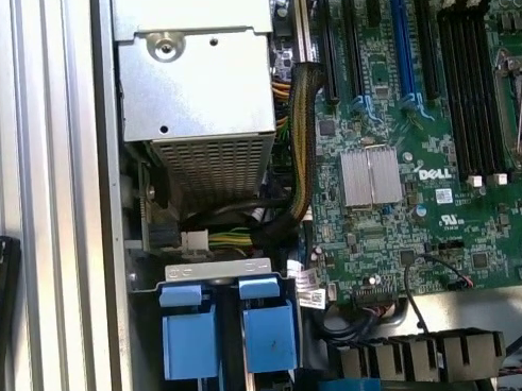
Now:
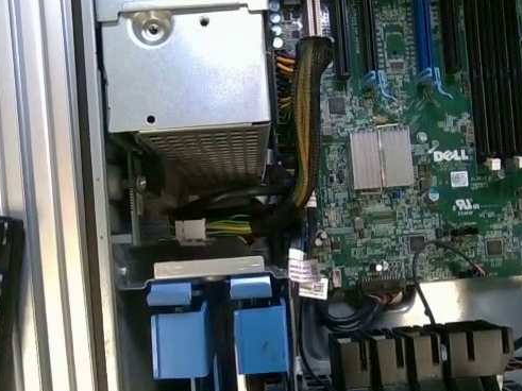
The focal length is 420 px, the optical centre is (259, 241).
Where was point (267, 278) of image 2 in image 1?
[274, 279]
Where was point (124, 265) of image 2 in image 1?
[133, 271]
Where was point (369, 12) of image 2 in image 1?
[354, 43]
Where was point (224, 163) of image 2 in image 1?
[226, 177]
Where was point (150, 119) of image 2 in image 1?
[163, 129]
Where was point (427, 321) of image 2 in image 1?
[421, 331]
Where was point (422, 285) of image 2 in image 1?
[414, 297]
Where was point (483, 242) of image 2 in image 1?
[469, 256]
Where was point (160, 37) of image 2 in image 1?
[172, 56]
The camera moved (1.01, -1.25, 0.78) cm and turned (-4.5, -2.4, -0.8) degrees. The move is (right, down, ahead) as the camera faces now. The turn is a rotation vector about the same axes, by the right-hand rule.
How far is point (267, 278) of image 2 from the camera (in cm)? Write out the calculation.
Same point in image 1: (274, 279)
Lens distortion: small
With the camera's turn undone = (274, 279) rotated by (4.5, 2.4, 0.8) degrees = (291, 246)
Disparity in y = 246 - 278 = -32 px
Pixels from centre = 246 - 241 = 5 px
Depth = (focal length · move down - pixels from centre · move ahead) / disparity = (420 · (-1.25) - 5 · 0.78) / (-32) = (-525 - 3.9) / (-32) = -528.9 / (-32) = 16.5 cm
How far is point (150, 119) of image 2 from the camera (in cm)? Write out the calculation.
Same point in image 1: (163, 129)
Lens distortion: small
With the camera's turn undone = (163, 129) rotated by (4.5, 2.4, 0.8) degrees = (181, 93)
Disparity in x = 181 - 150 = 31 px
Pixels from centre = 181 - 259 = -78 px
Depth = (focal length · move right - pixels from centre · move ahead) / disparity = (420 · 1.01 - (-78) · 0.78) / 31 = (424.2 - (-60.84)) / 31 = 485.04 / 31 = 15.6 cm
